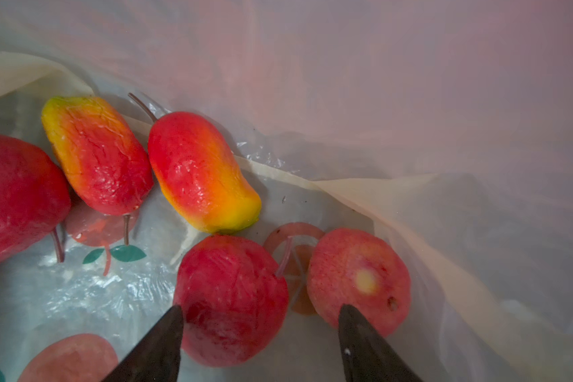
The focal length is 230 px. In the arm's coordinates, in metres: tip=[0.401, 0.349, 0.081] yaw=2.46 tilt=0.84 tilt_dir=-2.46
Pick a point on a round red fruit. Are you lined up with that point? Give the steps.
Round red fruit: pixel (231, 293)
Going straight down, the gripper lands at: (257, 311)
Gap right in the picture ≈ -0.013 m
Gap up in the picture ≈ 0.008 m
Picture right, in the arm's axes = (cos(yaw), sin(yaw)) = (cos(2.46), sin(2.46)) = (-0.777, 0.630)
Picture up, in the arm's axes = (-sin(yaw), cos(yaw)) = (-0.630, -0.777)
Move = gap right * picture right + gap up * picture up = -0.013 * (-0.777, 0.630) + 0.008 * (-0.630, -0.777) = (0.005, -0.014) m
Target = tip + move = (0.401, 0.349) + (0.005, -0.014) = (0.406, 0.335) m
Distance to move = sqrt(0.005^2 + (-0.014)^2) = 0.015 m
Lined up (within 0.02 m)? 0.015 < 0.02, so yes
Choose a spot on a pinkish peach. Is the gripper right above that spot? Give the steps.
Pinkish peach: pixel (359, 276)
Going straight down, the gripper lands at: (257, 311)
Gap right in the picture ≈ 0.058 m
Gap up in the picture ≈ 0.015 m
Picture right, in the arm's axes = (cos(yaw), sin(yaw)) = (cos(2.46), sin(2.46)) = (-0.777, 0.630)
Picture up, in the arm's axes = (-sin(yaw), cos(yaw)) = (-0.630, -0.777)
Move = gap right * picture right + gap up * picture up = 0.058 * (-0.777, 0.630) + 0.015 * (-0.630, -0.777) = (-0.055, 0.025) m
Target = tip + move = (0.401, 0.349) + (-0.055, 0.025) = (0.346, 0.374) m
Distance to move = sqrt((-0.055)^2 + 0.025^2) = 0.060 m
Lined up (within 0.02 m)? 0.060 >= 0.02, so no
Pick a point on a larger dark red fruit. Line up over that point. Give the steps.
Larger dark red fruit: pixel (1, 202)
Going straight down, the gripper lands at: (257, 311)
Gap right in the picture ≈ -0.119 m
Gap up in the picture ≈ 0.043 m
Picture right, in the arm's axes = (cos(yaw), sin(yaw)) = (cos(2.46), sin(2.46)) = (-0.777, 0.630)
Picture up, in the arm's axes = (-sin(yaw), cos(yaw)) = (-0.630, -0.777)
Move = gap right * picture right + gap up * picture up = -0.119 * (-0.777, 0.630) + 0.043 * (-0.630, -0.777) = (0.065, -0.108) m
Target = tip + move = (0.401, 0.349) + (0.065, -0.108) = (0.466, 0.241) m
Distance to move = sqrt(0.065^2 + (-0.108)^2) = 0.126 m
Lined up before the move (within 0.02 m)? 0.126 >= 0.02, so no
